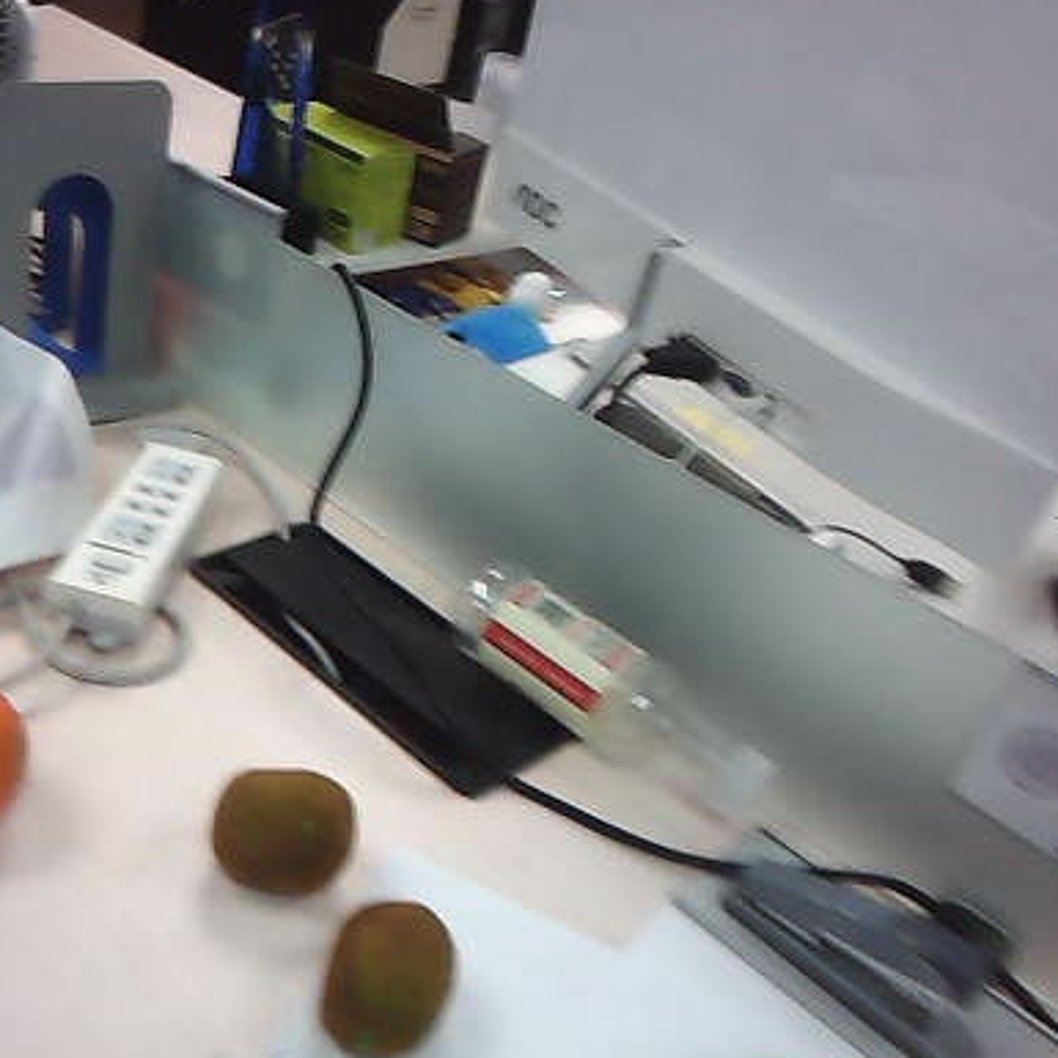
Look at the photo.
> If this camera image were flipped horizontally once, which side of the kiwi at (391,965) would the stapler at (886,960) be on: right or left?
Left.
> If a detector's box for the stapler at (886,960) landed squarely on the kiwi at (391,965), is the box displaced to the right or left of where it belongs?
Left.
